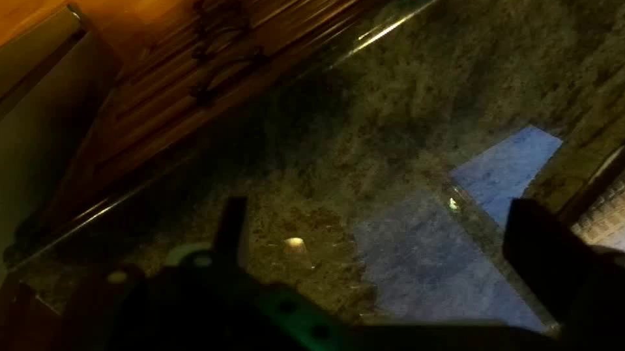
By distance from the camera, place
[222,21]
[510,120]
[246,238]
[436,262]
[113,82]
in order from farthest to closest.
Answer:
[113,82], [222,21], [436,262], [510,120], [246,238]

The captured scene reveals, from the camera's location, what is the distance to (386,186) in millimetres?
498

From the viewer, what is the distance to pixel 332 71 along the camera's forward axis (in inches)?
16.84

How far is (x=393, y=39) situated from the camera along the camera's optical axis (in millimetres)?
424

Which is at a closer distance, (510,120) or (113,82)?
(510,120)

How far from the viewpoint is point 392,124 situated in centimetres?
46.4

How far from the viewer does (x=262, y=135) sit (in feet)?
1.450

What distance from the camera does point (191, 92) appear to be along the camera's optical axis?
1.833 ft

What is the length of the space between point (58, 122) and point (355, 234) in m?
0.583

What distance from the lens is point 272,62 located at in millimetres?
488

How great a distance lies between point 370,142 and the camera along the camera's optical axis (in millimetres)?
469

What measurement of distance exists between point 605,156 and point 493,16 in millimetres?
225

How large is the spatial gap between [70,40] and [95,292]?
3.674ft

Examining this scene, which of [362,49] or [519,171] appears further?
[519,171]

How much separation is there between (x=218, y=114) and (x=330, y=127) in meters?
0.108

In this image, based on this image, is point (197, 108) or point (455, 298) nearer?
point (197, 108)

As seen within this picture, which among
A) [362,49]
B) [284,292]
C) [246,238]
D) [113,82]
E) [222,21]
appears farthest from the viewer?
[113,82]

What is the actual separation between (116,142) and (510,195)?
0.474m

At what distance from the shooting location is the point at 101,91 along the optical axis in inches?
40.89

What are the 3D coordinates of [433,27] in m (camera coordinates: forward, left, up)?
(0.426, -0.106, 0.131)

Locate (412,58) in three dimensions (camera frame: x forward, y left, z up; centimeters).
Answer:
(43.6, -9.0, 10.6)

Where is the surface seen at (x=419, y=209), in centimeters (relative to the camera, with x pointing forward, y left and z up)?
(52.2, -11.4, -3.6)

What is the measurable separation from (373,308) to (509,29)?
338 millimetres
